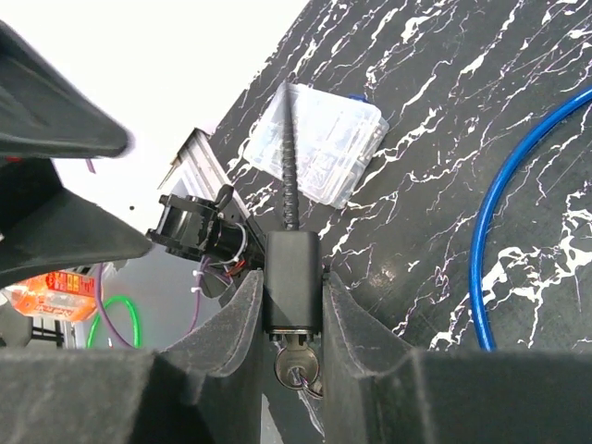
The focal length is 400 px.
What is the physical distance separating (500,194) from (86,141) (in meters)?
0.37

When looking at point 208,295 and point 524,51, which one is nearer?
point 524,51

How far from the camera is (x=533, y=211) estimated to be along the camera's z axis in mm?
372

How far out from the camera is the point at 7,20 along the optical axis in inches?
23.18

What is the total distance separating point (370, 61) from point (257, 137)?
0.20 metres

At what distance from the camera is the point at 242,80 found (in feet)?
2.57

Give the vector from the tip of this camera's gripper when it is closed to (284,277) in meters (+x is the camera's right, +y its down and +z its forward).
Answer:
(0.003, -0.002, -0.027)

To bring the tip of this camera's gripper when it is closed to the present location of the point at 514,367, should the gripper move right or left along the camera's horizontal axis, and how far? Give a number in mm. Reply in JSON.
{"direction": "right", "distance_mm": 24}

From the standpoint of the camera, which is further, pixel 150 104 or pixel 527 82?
pixel 150 104

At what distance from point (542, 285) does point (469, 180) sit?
0.423 feet

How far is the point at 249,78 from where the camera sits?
772mm

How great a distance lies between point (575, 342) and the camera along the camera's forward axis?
320 millimetres

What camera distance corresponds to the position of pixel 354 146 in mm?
497

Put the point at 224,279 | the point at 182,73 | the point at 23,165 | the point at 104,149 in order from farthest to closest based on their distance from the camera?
the point at 182,73, the point at 224,279, the point at 23,165, the point at 104,149

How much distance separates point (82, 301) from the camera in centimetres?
83.9

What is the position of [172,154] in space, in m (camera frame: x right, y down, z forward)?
(-0.259, -0.141, 0.844)

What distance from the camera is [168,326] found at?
2.265ft

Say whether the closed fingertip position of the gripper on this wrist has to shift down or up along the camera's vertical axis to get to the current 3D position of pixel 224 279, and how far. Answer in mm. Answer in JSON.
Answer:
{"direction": "down", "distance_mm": 71}

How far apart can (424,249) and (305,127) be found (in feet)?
0.79

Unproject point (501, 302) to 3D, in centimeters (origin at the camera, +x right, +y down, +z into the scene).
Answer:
(19.0, 7.5, 36.6)

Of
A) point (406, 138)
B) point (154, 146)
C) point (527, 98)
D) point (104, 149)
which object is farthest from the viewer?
point (154, 146)

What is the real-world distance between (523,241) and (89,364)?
0.41 meters

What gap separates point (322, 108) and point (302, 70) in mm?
159

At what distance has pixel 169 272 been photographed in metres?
0.74

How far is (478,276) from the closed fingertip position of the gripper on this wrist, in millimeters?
295

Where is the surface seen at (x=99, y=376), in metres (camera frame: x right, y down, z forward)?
(-0.016, 0.012, 0.032)
